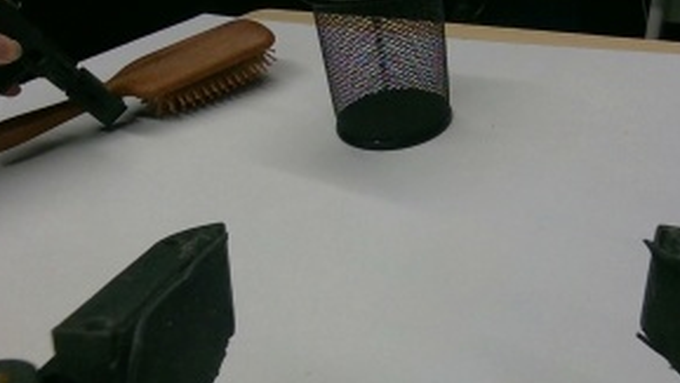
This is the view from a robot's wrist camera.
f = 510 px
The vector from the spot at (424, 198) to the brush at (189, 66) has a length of 9.7in.
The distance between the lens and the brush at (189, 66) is 17.0in.
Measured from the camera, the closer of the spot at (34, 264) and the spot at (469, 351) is the spot at (469, 351).
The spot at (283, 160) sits 13.8in from the camera.
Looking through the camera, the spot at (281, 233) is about 11.1in away.
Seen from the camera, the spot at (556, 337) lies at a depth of 7.5in.
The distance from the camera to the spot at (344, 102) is 13.2in.
